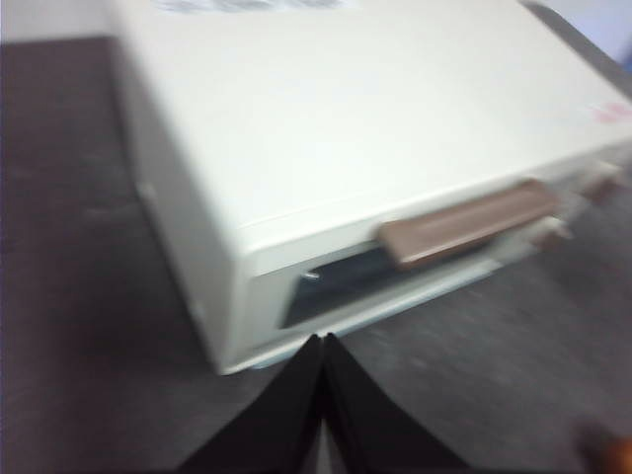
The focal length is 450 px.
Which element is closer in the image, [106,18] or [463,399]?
[463,399]

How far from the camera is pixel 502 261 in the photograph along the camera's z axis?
0.464 meters

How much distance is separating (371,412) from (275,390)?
22 mm

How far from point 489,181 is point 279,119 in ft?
0.424

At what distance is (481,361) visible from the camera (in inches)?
17.00

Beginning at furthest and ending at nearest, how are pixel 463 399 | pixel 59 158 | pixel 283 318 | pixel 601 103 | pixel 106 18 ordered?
1. pixel 106 18
2. pixel 59 158
3. pixel 463 399
4. pixel 601 103
5. pixel 283 318

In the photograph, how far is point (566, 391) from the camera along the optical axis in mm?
433

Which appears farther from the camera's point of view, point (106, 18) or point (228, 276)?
point (106, 18)

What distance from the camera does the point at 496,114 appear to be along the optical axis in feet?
1.015

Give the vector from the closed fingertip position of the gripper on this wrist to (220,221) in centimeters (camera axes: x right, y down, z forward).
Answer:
(-4.9, -3.7, 8.7)

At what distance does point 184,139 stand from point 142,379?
8.31 inches

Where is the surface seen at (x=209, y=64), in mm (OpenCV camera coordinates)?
(-68, -103, 268)

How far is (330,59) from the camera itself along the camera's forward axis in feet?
0.982

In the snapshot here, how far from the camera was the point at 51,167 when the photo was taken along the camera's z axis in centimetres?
44.4

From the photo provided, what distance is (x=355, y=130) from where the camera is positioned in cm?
26.4

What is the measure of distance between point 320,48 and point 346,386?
0.874 feet

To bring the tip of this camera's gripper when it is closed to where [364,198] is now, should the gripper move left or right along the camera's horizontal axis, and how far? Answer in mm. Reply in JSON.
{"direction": "right", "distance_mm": 21}

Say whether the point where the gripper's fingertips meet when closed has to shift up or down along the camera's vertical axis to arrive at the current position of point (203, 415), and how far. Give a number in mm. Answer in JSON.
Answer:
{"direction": "down", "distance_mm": 107}

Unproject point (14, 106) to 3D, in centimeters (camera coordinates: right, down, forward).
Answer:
(-32.9, -14.0, 47.8)

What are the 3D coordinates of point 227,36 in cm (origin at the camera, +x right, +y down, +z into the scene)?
(-6.1, -12.9, 28.7)

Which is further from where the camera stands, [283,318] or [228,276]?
[283,318]

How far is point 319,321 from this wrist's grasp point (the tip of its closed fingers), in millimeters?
233

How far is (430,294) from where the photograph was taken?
0.430 metres

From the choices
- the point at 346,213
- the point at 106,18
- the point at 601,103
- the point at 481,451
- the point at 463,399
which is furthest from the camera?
the point at 106,18

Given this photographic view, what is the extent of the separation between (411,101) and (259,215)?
144mm

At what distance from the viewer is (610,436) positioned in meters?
0.415

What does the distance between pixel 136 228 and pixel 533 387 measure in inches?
15.97
